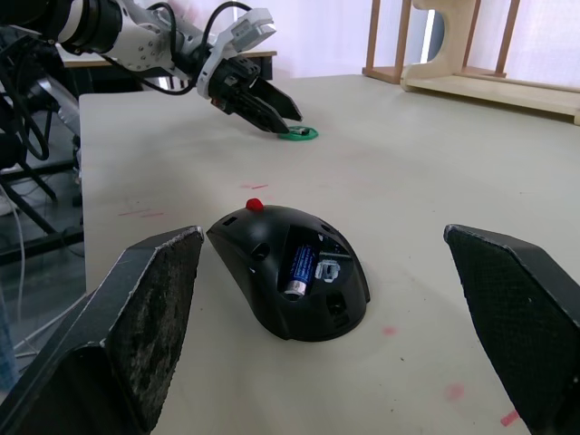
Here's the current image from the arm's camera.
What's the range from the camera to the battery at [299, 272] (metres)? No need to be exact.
The distance between the lens and the battery at [299, 272] is 0.17 meters.
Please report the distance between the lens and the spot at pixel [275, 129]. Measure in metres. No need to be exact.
The depth at the spot at pixel [275, 129] is 0.41 meters.
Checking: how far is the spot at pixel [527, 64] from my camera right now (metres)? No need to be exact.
The distance between the lens and the spot at pixel [527, 64] is 0.77 meters.
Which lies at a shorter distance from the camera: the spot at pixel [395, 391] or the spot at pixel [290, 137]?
Out of the spot at pixel [395, 391] and the spot at pixel [290, 137], closest to the camera is the spot at pixel [395, 391].
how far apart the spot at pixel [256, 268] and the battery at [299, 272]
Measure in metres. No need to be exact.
From the spot at pixel [256, 268] to the battery at [299, 272] it is 0.02 meters.
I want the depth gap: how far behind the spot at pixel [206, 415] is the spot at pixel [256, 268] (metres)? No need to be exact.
Compared with the spot at pixel [206, 415], the spot at pixel [256, 268] is farther from the lens by 0.04 meters.
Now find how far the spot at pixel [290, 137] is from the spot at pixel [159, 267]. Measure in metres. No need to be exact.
In the real scene, the spot at pixel [159, 267] and the spot at pixel [290, 137] are separated by 0.35 meters, point to point.
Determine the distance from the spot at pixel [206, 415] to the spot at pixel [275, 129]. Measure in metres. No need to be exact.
The spot at pixel [206, 415] and the spot at pixel [275, 129] sit about 0.33 meters from each other.
